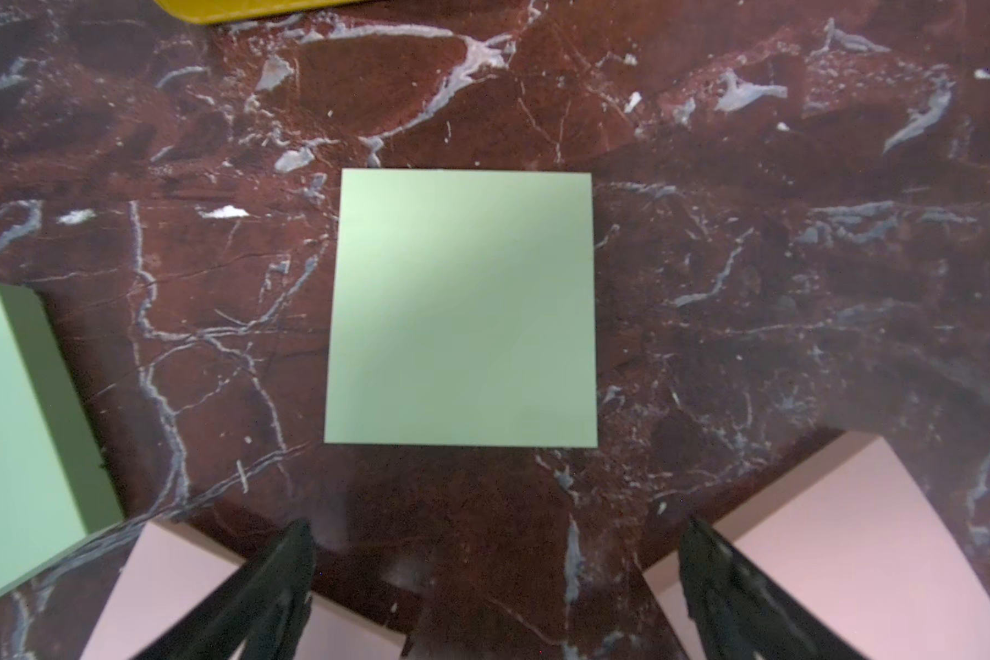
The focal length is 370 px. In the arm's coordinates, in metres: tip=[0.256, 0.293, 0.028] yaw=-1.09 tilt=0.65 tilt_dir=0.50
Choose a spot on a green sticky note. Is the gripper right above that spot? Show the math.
Green sticky note: pixel (462, 345)
Going straight down, the gripper lands at: (498, 516)
Gap right in the image: about -0.011 m
Gap up in the image: about 0.048 m
Image right, in the arm's axes = (cos(yaw), sin(yaw)) = (cos(-1.09), sin(-1.09)) = (0.462, -0.887)
Image up, in the arm's axes = (-sin(yaw), cos(yaw)) = (0.887, 0.462)
Move = gap right * image right + gap up * image up = -0.011 * (0.462, -0.887) + 0.048 * (0.887, 0.462) = (0.037, 0.032) m
Goal = tip + move = (0.256, 0.293) + (0.037, 0.032) = (0.293, 0.325) m
Length of the move = sqrt(0.037^2 + 0.032^2) = 0.049 m
Lined up (within 0.02 m)? 0.049 >= 0.02, so no
